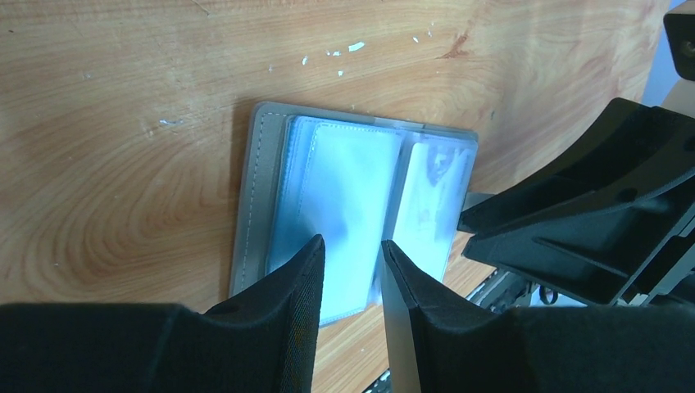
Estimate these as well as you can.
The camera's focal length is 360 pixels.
hand lateral shift for the card holder located at (x=247, y=205) ... left 1.5 inches
